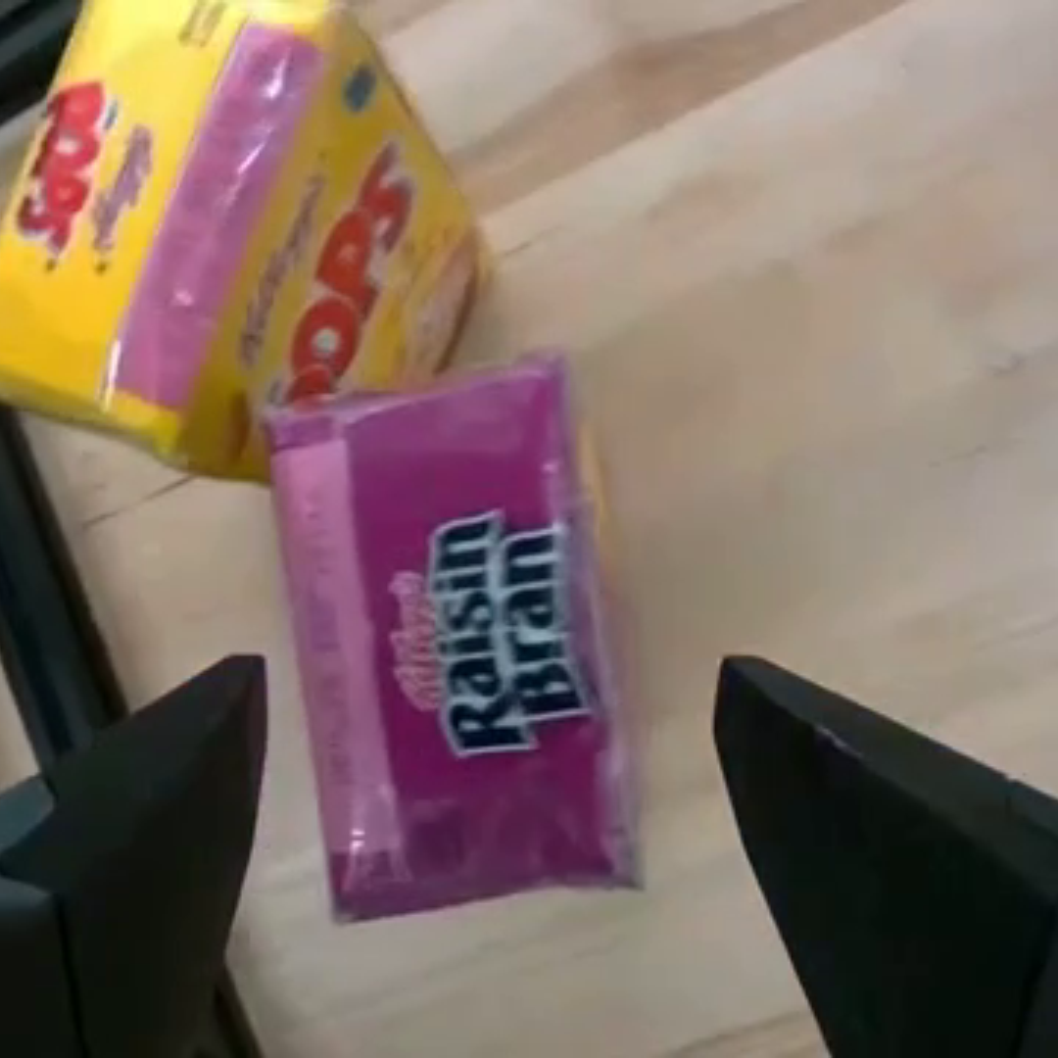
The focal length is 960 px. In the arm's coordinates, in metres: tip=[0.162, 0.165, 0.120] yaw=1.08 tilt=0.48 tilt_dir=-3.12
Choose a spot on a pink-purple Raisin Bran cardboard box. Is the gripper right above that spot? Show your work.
Pink-purple Raisin Bran cardboard box: pixel (459, 662)
Going straight down, the gripper lands at: (544, 676)
Gap right in the picture ≈ -0.012 m
Gap up in the picture ≈ 0.001 m
Picture right, in the arm's axes = (cos(yaw), sin(yaw)) = (cos(1.08), sin(1.08)) = (0.471, 0.882)
Picture up, in the arm's axes = (-sin(yaw), cos(yaw)) = (-0.882, 0.471)
Move = gap right × picture right + gap up × picture up = -0.012 × (0.471, 0.882) + 0.001 × (-0.882, 0.471) = (-0.007, -0.010) m
Target = tip + move = (0.162, 0.165) + (-0.007, -0.010) = (0.155, 0.155) m
Length of the move = √((-0.007)² + (-0.010)²) = 0.012 m
Lined up (within 0.02 m)? 0.012 < 0.02, so yes
